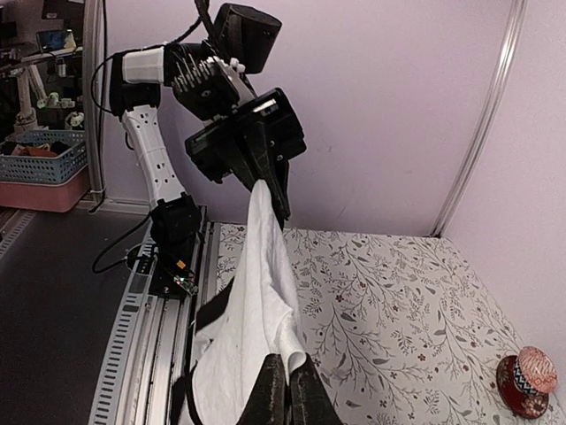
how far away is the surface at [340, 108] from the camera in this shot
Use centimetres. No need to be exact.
68 centimetres
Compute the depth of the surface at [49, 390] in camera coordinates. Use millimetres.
293 millimetres
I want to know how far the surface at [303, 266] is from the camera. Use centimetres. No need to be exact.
65 centimetres
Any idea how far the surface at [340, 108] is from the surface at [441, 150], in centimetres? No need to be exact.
34 centimetres
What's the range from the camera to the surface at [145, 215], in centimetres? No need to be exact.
70 centimetres
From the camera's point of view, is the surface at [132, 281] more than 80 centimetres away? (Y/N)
N
